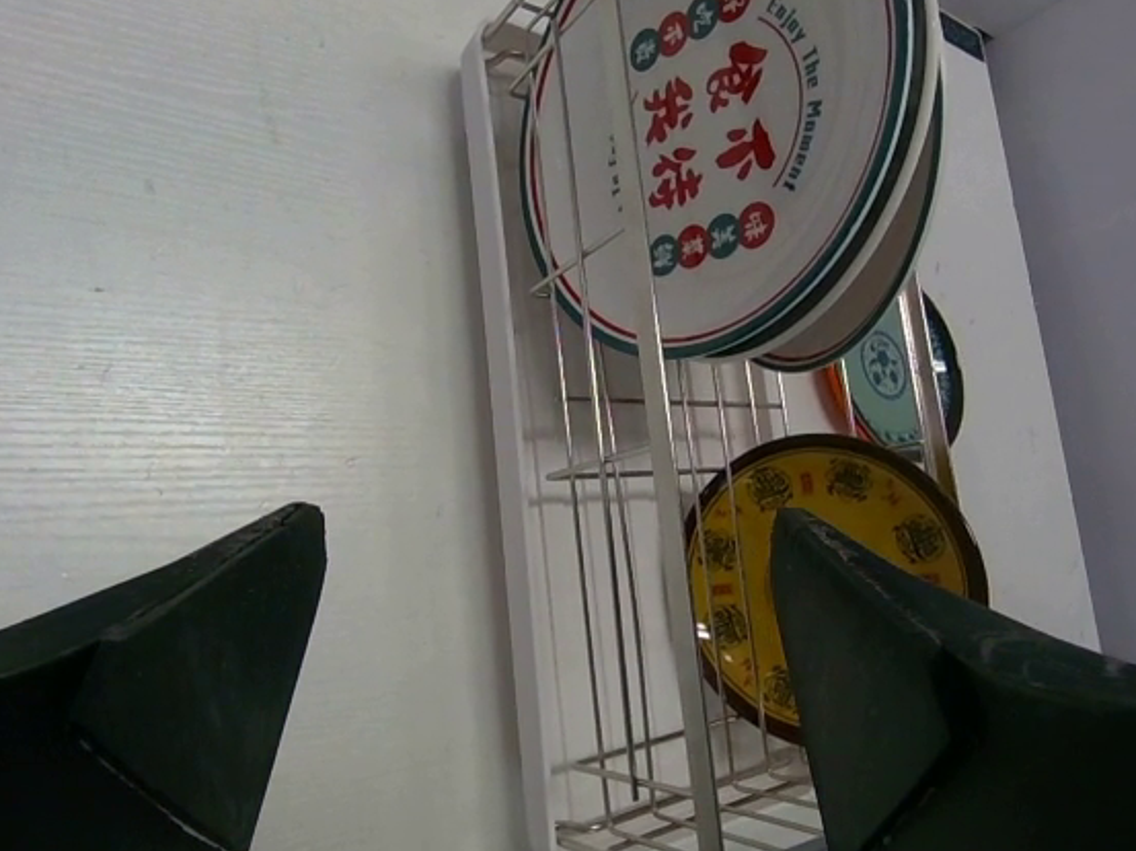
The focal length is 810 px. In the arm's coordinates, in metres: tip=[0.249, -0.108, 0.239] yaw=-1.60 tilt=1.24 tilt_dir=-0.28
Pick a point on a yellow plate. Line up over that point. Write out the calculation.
Yellow plate: at (748, 531)
Spot straight below the gripper: (236, 596)
Offset right in the image ≈ 0.237 m
Offset up in the image ≈ 0.041 m
Image right, in the arm's axes = (cos(yaw), sin(yaw)) = (cos(-1.60), sin(-1.60)) = (-0.029, -1.000)
Image up, in the arm's axes = (-sin(yaw), cos(yaw)) = (1.000, -0.029)
Move = offset right × image right + offset up × image up = 0.237 × (-0.029, -1.000) + 0.041 × (1.000, -0.029) = (0.034, -0.238) m
Target = tip + move = (0.249, -0.108) + (0.034, -0.238) = (0.283, -0.346) m
Distance to move = √(0.034² + (-0.238)²) = 0.240 m
Lined up before the move (within 0.02 m)? 0.240 ≥ 0.02, so no
